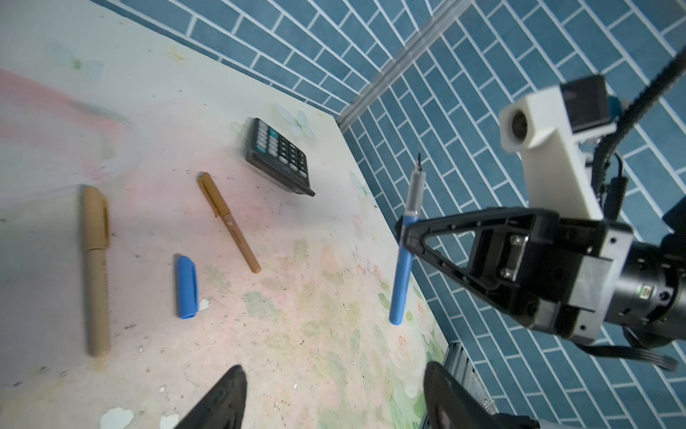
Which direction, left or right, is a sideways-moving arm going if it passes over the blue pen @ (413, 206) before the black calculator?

Left

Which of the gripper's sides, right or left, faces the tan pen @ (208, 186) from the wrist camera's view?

Left

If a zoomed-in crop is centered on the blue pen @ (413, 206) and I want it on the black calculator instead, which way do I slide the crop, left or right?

Left

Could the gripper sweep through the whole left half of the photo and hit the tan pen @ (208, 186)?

Yes

